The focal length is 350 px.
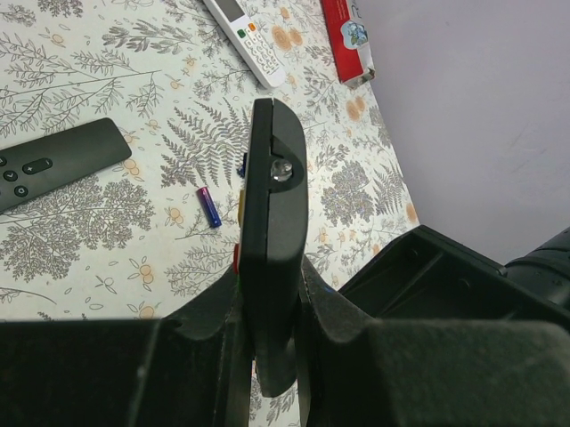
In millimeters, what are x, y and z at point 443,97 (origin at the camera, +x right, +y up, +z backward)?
(319, 230, -666)

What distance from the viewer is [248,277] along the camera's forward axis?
74 mm

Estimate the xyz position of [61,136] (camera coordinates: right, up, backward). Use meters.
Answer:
(-0.165, 0.061, -0.264)

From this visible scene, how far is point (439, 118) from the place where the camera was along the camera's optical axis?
68.1 cm

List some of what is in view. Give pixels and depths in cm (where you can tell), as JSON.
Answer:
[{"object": "red battery", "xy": [236, 258]}, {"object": "purple-blue battery", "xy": [208, 207], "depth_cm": 35.2}, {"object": "black remote control", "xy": [64, 161], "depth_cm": 26.2}]

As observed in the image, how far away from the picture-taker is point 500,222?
666mm

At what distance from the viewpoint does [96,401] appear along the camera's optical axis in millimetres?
29

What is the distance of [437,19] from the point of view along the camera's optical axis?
636 mm

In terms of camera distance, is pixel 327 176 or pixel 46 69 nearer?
pixel 46 69

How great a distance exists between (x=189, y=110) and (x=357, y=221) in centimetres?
31.1

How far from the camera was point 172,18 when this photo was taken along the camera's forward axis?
1.248ft

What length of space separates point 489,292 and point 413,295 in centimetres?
3.2

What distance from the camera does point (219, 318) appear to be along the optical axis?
0.254 feet

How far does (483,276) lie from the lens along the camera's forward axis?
152mm

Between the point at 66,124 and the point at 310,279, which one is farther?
the point at 66,124

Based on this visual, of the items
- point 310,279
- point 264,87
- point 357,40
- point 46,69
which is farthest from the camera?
point 357,40

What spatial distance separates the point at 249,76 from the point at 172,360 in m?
0.456

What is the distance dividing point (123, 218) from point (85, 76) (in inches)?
5.06
